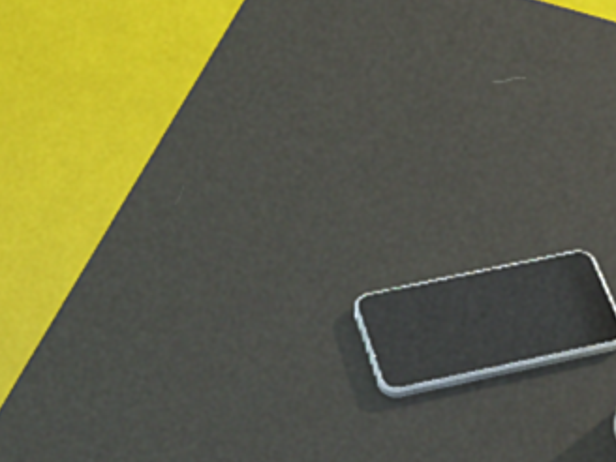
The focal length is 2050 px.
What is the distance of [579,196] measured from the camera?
1271mm

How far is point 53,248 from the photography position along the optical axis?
2075 millimetres

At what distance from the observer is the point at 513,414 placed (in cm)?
116.8

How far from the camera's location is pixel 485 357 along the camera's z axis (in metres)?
1.18

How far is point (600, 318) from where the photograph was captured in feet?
3.94

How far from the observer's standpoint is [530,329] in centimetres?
119.5
